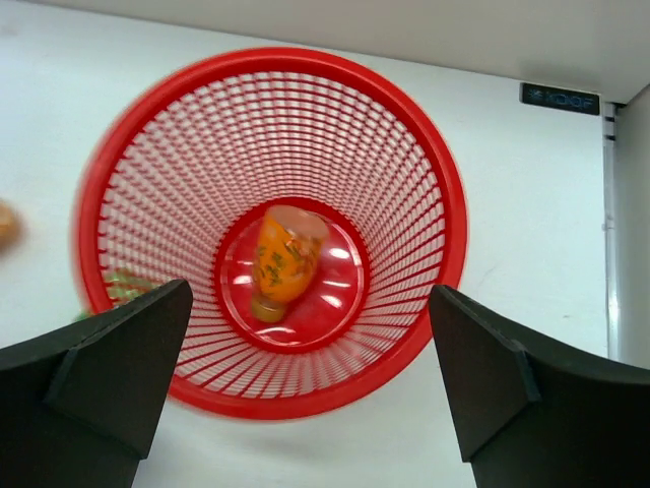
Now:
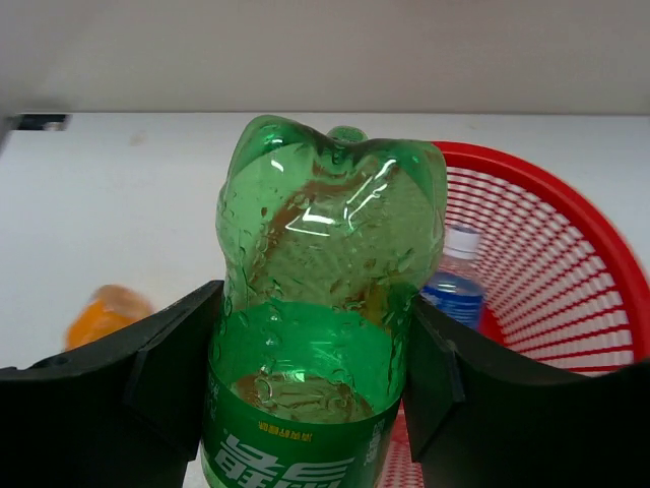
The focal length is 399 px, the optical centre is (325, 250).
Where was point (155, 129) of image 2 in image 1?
[36, 22]
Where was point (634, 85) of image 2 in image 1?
[510, 48]
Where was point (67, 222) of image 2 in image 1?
out of view
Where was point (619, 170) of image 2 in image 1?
[491, 123]
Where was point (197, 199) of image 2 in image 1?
[84, 107]
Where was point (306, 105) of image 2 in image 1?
[211, 22]
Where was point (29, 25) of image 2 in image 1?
out of view
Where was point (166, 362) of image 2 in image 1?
on the gripper
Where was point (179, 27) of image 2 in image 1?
out of view
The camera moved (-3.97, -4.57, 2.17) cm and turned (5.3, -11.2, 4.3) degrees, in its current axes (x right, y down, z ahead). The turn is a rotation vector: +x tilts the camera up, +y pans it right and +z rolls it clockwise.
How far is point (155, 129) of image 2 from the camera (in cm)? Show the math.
In image 1: (36, 22)
Lens distortion: small
With the camera's turn undone = (36, 22) rotated by (-5.3, 11.2, -4.3) degrees = (138, 106)
Disparity in y = 106 − 129 = -23 px
Pixels from centre = 106 − 250 = -144 px
Depth = (focal length × move down − pixels from centre × move ahead) / disparity = (399 × (-4.57) − (-144) × 2.17) / (-23) = (-1823.43 − (-312.48)) / (-23) = -1510.95 / (-23) = 65.7 cm
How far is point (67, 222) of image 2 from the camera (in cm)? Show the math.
In image 1: out of view, so can't triangulate
Estimated depth ≈ 61.4 cm
